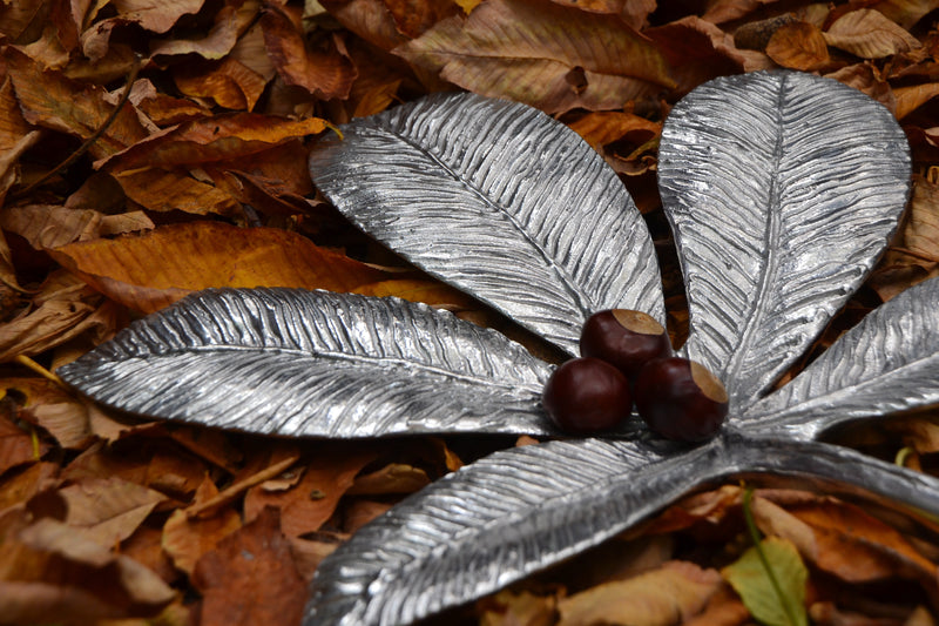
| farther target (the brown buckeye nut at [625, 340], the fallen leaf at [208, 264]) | The fallen leaf. |
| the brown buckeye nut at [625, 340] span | 29 mm. |
